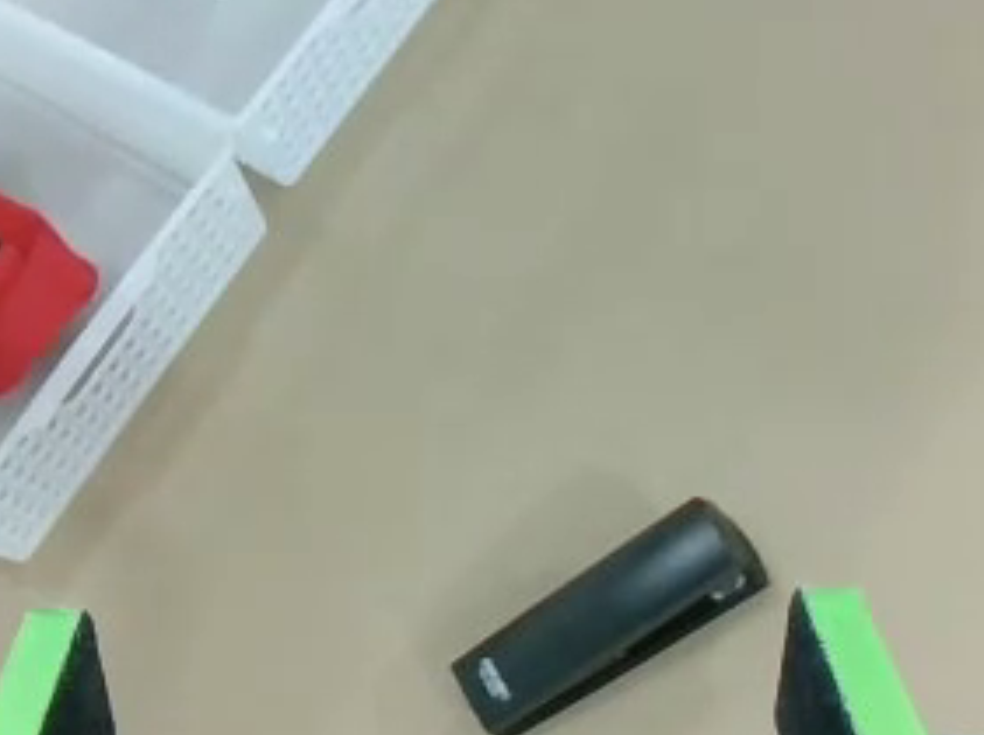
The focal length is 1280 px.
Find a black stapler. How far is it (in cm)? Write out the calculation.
Position in the image: (607, 617)
Edges: (470, 702), (745, 534)
Span in pixels = sqrt((745 - 470)^2 + (702 - 534)^2) = 322 px
Physical span ≈ 11.5 cm
Depth = focal length * physical span / span in pixels = 1280 * 11.5 / 322 = 45.7 cm
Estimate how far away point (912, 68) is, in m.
0.542
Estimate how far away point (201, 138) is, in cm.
55.3
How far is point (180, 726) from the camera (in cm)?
49.8
